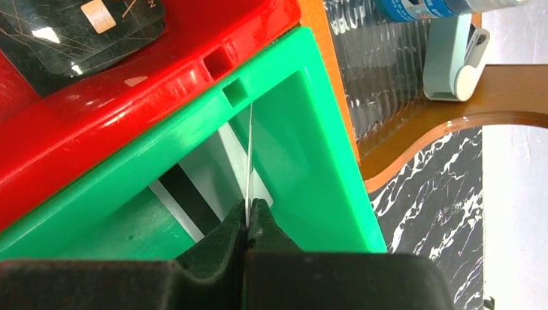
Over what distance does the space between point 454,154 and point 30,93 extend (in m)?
0.372

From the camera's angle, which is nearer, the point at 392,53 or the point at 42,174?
the point at 42,174

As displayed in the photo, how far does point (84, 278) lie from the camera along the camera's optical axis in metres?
0.031

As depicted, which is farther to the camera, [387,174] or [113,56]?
[387,174]

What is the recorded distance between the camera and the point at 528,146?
378 mm

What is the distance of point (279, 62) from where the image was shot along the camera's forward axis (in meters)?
0.101

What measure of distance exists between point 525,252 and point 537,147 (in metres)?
0.176

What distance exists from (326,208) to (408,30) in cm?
17.0

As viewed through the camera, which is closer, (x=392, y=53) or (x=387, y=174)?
(x=387, y=174)

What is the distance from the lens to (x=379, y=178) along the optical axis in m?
0.212

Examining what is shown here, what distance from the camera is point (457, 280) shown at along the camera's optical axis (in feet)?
1.461

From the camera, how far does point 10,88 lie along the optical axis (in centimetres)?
12.1

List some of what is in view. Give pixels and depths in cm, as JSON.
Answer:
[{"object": "green bin", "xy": [323, 156], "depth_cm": 13.1}, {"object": "thin credit card", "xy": [249, 156], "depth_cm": 16.0}]

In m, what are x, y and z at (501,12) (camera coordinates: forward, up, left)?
(0.313, 0.134, -0.213)

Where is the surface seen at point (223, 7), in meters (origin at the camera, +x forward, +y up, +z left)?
(0.107, 0.048, 0.017)

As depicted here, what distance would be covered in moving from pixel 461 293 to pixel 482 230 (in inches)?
3.82

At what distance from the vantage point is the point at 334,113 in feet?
0.396

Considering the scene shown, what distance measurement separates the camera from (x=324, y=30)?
0.179m
